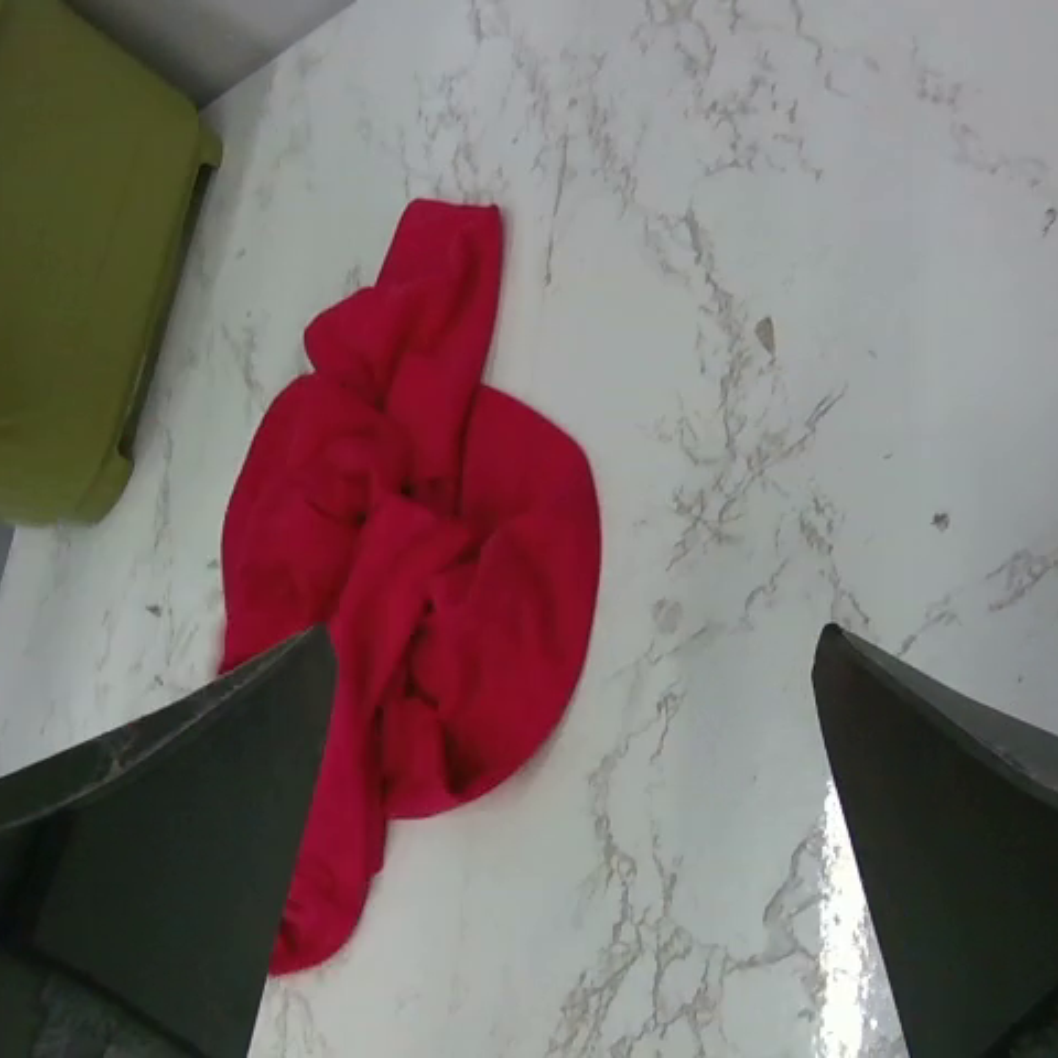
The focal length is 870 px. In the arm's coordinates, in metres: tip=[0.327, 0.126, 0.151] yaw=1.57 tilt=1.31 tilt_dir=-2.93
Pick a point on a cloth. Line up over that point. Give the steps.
Cloth: at (417, 516)
Spot straight below the gripper: (862, 737)
Error right in the image ≈ -0.160 m
Error up in the image ≈ 0.098 m
Image right, in the arm's axes = (cos(yaw), sin(yaw)) = (cos(1.57), sin(1.57)) = (0.001, 1.000)
Image up, in the arm's axes = (-sin(yaw), cos(yaw)) = (-1.000, 0.001)
Move = error right × image right + error up × image up = -0.160 × (0.001, 1.000) + 0.098 × (-1.000, 0.001) = (-0.098, -0.160) m
Goal = tip + move = (0.327, 0.126) + (-0.098, -0.160) = (0.229, -0.034) m
Distance to move = √((-0.098)² + (-0.160)²) = 0.188 m
Lined up before the move (within 0.02 m)? 0.188 ≥ 0.02, so no
